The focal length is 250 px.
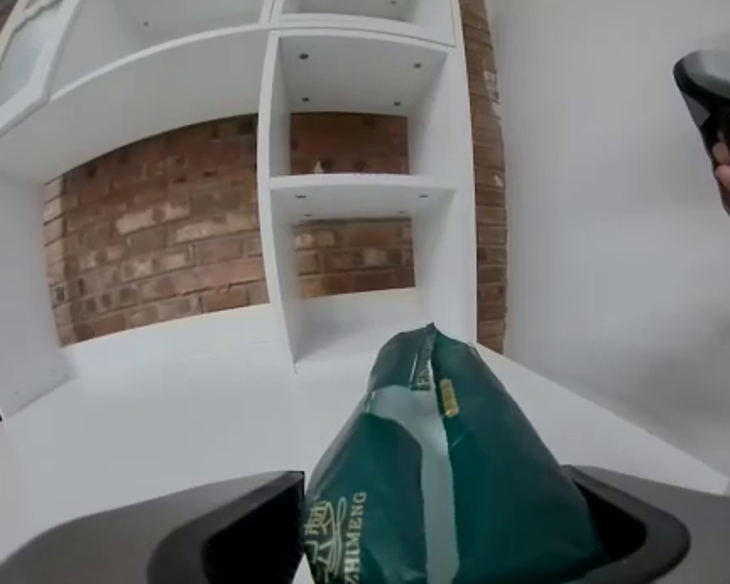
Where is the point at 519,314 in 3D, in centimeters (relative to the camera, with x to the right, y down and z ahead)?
(48.4, 6.0, 70.5)

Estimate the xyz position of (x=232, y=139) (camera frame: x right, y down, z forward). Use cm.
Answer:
(-34.7, -38.9, 61.8)

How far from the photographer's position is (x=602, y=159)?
39.0 centimetres

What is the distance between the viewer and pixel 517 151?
2.137 ft

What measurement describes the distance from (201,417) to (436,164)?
1.761 feet

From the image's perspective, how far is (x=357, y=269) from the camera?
2.263ft

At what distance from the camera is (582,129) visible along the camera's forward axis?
42.7 cm

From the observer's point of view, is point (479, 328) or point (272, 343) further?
point (479, 328)

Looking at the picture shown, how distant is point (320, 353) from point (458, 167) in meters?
0.380

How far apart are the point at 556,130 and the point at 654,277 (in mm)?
449

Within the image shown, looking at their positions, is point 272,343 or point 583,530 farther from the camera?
point 272,343

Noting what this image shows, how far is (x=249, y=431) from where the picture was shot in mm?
257

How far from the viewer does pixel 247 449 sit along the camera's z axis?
226 mm

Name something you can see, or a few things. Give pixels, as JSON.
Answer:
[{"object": "pack", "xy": [433, 492]}, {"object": "brick wall", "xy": [147, 232]}]

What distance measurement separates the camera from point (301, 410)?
28.3cm

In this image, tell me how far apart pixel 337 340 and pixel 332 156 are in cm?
46.9

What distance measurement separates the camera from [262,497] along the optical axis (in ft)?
0.240

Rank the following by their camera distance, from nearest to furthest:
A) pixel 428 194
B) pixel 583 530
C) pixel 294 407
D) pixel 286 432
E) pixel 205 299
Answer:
pixel 583 530
pixel 286 432
pixel 294 407
pixel 428 194
pixel 205 299
